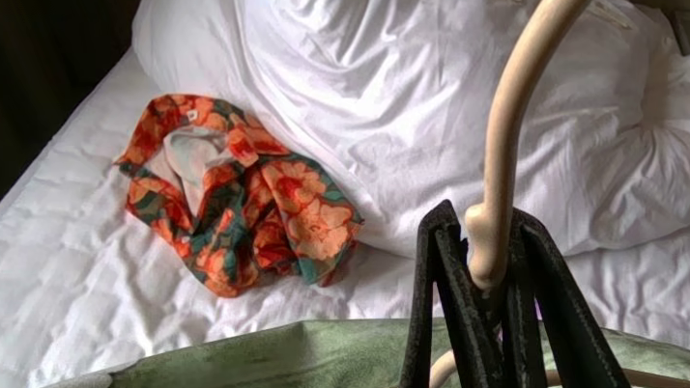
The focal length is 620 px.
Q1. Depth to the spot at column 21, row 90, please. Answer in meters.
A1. 1.847 m.

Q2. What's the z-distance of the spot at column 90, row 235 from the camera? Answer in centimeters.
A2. 100.2 cm.

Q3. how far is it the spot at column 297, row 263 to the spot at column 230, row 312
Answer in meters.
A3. 0.116 m.

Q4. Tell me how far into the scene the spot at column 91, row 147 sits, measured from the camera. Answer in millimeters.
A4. 1148 mm.

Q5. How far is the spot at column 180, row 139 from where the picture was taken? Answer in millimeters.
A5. 1057 mm.

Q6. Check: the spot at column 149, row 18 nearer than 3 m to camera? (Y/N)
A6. Y.

